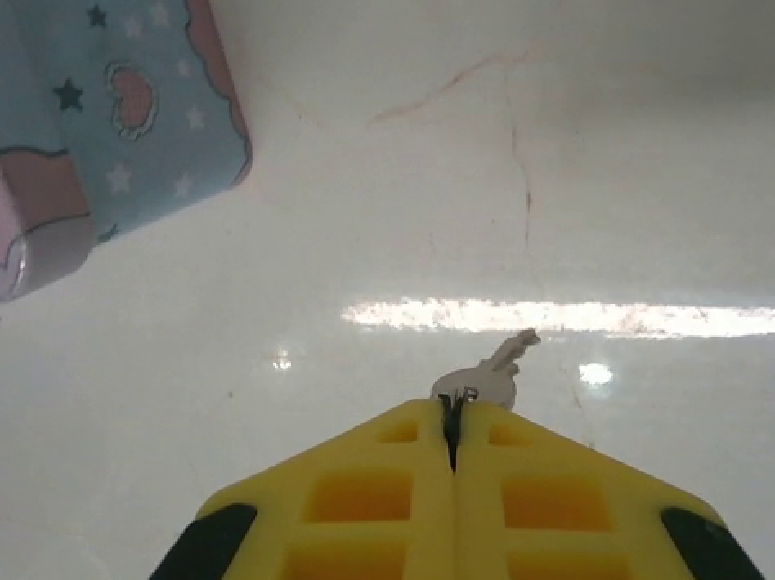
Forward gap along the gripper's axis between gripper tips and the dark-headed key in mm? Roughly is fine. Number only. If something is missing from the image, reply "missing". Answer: missing
Find a small pale key. Give the pixel, then the depth in mm. If something is missing from the image, reply "missing". Answer: (491, 374), 174 mm
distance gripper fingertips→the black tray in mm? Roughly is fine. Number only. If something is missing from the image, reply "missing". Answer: missing
